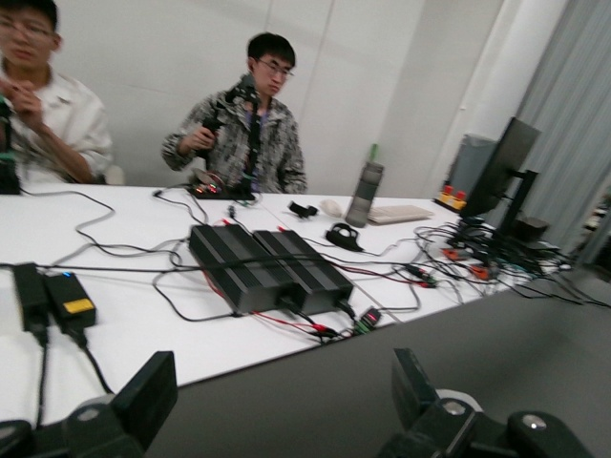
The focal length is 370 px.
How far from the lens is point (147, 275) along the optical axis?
2.236 ft

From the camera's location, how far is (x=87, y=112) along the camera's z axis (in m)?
1.231

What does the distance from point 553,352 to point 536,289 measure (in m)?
0.371

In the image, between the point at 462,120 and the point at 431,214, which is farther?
the point at 462,120

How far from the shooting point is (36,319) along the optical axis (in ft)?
1.608

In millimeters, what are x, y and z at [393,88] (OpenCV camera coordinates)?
(646, -1099, 2796)

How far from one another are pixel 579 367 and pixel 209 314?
784 millimetres

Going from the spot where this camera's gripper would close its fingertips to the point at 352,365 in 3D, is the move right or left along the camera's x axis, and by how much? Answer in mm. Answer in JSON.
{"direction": "right", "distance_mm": 82}

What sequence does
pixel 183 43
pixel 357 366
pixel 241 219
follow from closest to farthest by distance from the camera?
pixel 357 366 → pixel 241 219 → pixel 183 43

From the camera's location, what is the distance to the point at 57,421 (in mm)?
398

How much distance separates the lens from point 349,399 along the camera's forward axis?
53.7 cm

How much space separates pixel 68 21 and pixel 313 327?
1714 mm

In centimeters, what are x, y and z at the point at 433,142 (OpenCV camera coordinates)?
(87.0, -62.8, 256.3)

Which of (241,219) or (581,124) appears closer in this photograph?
(241,219)

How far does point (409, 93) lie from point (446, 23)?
491 millimetres

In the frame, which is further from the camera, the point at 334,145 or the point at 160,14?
the point at 334,145

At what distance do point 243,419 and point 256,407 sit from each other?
0.081ft

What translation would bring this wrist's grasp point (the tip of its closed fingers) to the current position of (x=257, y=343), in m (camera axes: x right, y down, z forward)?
(-0.073, 0.116, 0.435)

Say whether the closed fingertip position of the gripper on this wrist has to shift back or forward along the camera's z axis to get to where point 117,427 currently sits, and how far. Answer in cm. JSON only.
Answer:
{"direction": "back", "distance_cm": 6.3}

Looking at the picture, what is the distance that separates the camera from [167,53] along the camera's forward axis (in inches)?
70.84

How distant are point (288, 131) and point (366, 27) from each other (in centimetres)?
118.2

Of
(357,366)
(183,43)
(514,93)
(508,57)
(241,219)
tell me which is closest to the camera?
(357,366)

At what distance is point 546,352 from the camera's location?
32.02 inches

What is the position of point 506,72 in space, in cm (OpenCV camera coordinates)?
(127.4, -103.8, 236.2)

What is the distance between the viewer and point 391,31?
100.55 inches

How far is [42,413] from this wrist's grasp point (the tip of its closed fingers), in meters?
0.391

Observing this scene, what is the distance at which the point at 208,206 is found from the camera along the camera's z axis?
1.043m
